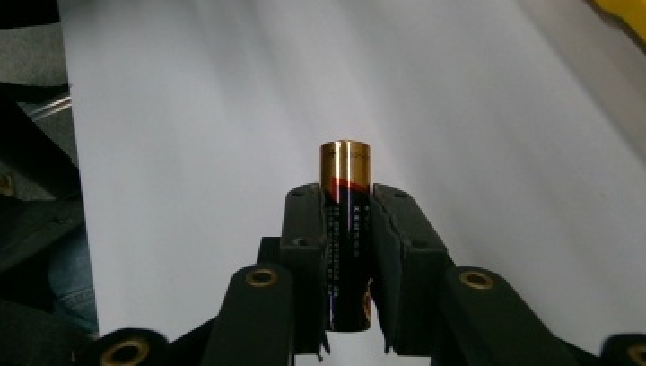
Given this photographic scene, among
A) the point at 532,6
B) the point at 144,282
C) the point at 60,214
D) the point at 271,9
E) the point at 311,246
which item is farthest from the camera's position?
the point at 60,214

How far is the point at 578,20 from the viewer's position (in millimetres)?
223

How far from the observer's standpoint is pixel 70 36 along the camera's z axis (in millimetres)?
281

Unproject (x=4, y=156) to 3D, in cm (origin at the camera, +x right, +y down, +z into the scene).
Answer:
(-35.5, -2.9, 41.6)

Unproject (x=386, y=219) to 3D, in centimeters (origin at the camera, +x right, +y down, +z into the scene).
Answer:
(1.3, 0.8, 8.1)

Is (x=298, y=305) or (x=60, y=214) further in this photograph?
(x=60, y=214)

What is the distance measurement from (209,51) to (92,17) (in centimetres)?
10.8

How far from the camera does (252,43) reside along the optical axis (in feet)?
0.841

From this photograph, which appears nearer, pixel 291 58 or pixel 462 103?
pixel 462 103

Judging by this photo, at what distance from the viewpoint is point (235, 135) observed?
231 mm

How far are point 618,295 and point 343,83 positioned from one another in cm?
16.8

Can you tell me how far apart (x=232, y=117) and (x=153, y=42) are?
0.094 meters

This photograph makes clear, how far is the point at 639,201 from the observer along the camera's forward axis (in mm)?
182

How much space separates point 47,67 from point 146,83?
1.119 m

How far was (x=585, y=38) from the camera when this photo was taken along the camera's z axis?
0.716 feet

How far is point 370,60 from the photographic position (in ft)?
0.776

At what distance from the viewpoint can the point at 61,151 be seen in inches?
18.48

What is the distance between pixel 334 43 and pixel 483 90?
93 millimetres

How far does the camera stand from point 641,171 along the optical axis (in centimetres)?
18.7

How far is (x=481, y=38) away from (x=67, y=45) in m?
0.284

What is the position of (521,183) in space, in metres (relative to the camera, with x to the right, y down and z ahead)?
(0.096, 0.000, 0.194)

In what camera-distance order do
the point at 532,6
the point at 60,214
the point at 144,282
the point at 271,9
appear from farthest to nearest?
the point at 60,214
the point at 271,9
the point at 532,6
the point at 144,282

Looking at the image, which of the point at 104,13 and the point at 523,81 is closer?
the point at 523,81
